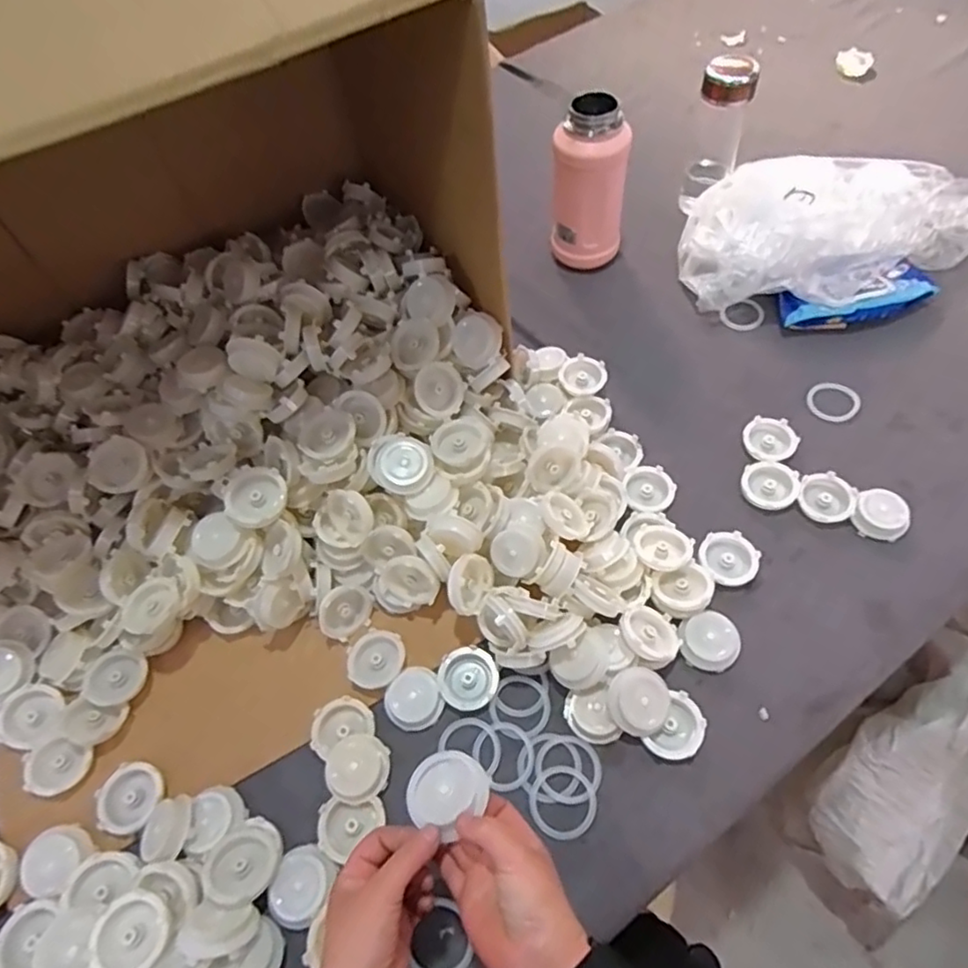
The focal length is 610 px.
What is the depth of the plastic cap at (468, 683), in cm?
60.3
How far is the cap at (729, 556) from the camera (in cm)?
64.5
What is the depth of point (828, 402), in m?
0.743
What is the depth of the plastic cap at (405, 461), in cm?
62.7
